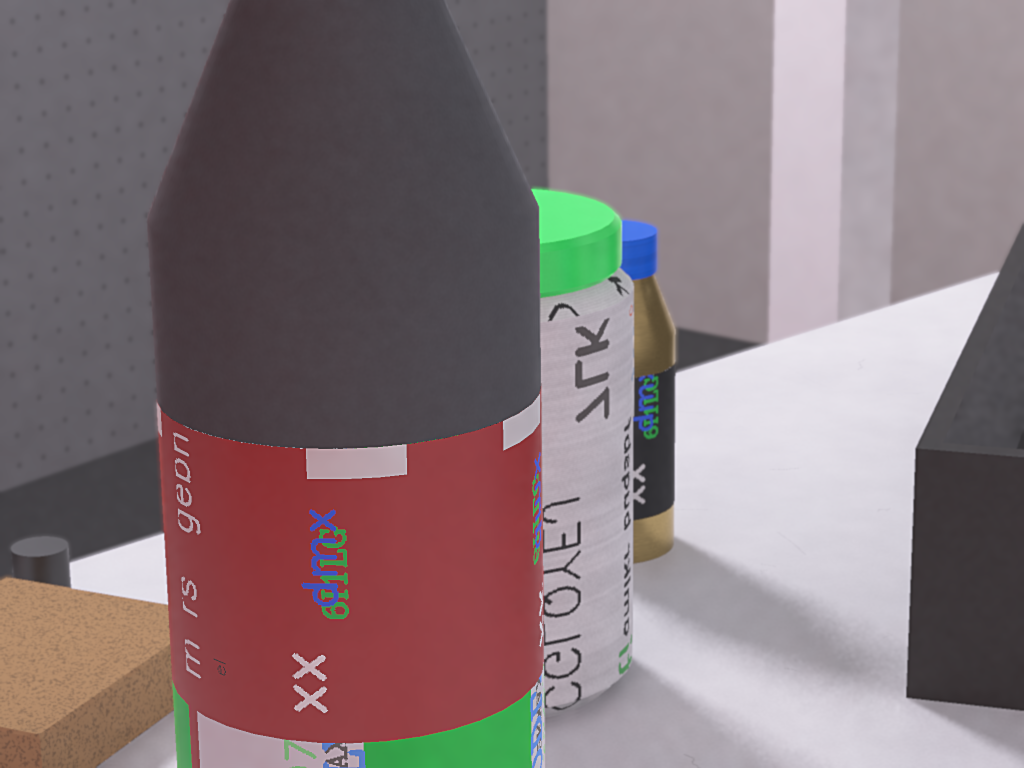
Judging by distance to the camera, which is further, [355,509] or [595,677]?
[595,677]

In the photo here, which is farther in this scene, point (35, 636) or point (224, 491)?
point (35, 636)

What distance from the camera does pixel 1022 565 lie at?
690 mm

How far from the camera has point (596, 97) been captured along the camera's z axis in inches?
177.30

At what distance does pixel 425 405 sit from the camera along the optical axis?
462 mm

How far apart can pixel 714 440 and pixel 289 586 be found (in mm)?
480

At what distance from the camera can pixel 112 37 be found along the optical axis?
12.208 feet

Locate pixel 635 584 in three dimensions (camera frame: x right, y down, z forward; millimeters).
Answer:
(39, 64, 797)

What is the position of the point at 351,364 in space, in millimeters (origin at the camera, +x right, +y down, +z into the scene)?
(-29, -4, 455)

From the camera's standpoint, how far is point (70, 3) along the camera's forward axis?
3646 millimetres

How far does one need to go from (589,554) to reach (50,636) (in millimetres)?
156

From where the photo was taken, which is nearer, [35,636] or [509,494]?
[509,494]

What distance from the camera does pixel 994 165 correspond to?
4028 mm

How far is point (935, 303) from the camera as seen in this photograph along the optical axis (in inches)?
43.85

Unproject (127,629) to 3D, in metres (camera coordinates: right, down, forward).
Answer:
(-0.110, 0.070, 0.714)

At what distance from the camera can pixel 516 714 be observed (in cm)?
49.5

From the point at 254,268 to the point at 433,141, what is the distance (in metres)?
0.04

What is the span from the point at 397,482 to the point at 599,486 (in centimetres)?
22.7

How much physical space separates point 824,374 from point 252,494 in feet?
1.88

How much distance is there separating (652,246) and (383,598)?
344 millimetres

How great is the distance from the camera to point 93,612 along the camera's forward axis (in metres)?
0.73
